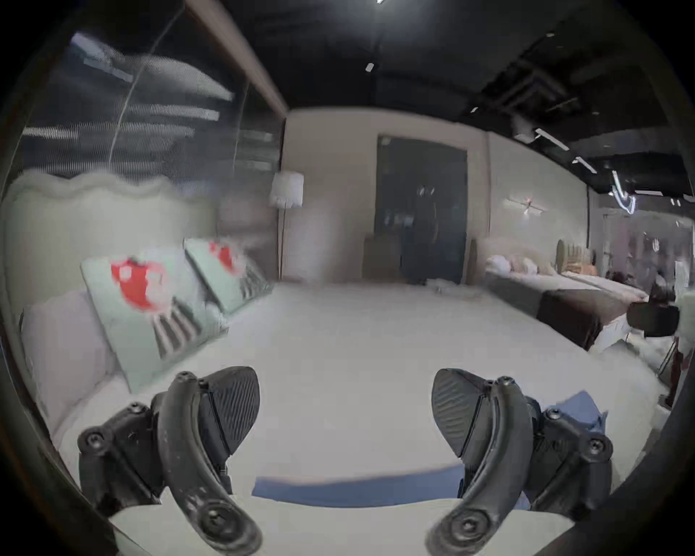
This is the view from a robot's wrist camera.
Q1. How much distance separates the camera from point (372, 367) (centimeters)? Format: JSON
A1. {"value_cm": 53.1}

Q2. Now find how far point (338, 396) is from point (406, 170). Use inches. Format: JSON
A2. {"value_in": 117.6}

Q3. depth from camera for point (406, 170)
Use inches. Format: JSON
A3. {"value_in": 103.5}

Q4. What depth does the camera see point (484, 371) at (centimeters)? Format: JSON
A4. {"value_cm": 46.6}

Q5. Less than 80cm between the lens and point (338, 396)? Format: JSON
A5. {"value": true}

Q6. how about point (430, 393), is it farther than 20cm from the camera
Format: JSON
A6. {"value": true}

